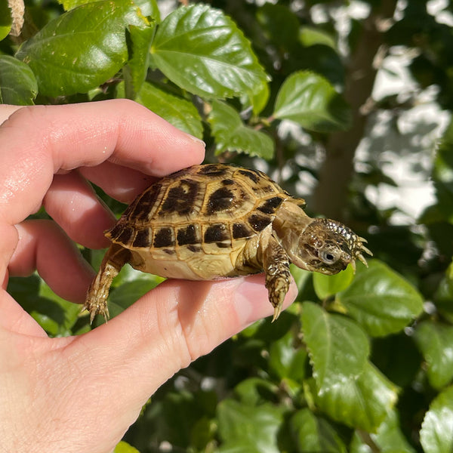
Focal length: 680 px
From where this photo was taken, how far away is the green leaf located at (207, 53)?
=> 27.1 cm
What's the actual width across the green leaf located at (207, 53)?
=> 3.3 cm
